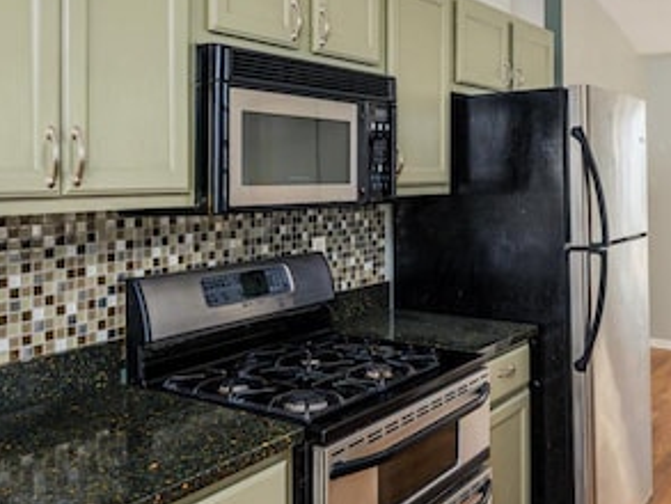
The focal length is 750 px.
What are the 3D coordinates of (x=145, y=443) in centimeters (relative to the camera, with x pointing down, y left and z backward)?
(38, 38, -161)

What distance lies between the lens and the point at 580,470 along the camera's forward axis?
106 inches

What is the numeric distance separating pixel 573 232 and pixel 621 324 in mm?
510

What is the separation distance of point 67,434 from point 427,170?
1468mm

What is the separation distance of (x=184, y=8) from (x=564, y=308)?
166 centimetres

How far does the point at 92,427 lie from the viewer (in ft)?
5.67

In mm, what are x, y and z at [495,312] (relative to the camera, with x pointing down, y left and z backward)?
(220, -602, -2808)

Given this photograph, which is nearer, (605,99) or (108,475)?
(108,475)

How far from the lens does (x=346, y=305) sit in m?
2.83

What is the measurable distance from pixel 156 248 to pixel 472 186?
4.04ft

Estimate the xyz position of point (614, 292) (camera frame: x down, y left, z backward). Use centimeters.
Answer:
(15, -104, -276)

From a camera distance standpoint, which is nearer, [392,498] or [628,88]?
[392,498]

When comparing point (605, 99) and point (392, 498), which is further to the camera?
point (605, 99)

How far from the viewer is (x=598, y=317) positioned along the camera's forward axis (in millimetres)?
2614

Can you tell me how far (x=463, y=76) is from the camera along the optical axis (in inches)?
110

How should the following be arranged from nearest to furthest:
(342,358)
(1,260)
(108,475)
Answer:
1. (108,475)
2. (1,260)
3. (342,358)

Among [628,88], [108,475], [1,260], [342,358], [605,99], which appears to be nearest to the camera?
[108,475]

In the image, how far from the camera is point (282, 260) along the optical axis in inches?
95.7

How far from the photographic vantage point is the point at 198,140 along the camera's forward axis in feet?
5.94

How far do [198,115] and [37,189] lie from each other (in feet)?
1.44

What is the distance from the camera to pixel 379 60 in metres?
2.35

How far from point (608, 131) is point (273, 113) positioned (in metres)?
1.40

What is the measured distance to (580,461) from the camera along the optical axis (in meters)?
2.69
